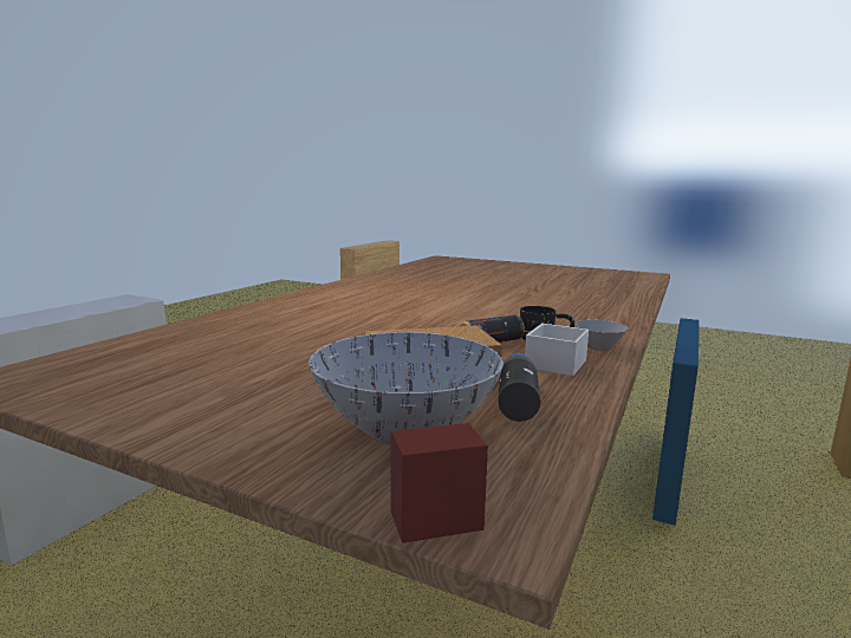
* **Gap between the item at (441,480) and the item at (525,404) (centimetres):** 21 cm
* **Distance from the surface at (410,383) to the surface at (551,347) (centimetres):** 29 cm
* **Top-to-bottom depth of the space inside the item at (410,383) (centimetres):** 10 cm
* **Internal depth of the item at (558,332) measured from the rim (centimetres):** 6 cm
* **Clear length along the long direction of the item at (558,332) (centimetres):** 9 cm
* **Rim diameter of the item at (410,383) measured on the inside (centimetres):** 24 cm
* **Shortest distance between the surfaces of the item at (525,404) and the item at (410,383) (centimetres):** 3 cm
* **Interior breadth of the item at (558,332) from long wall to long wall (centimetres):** 8 cm
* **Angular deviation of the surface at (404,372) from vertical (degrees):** 39 deg
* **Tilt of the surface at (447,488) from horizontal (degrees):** 90 deg
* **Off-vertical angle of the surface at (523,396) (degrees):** 0 deg
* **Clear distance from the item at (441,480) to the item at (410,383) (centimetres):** 6 cm
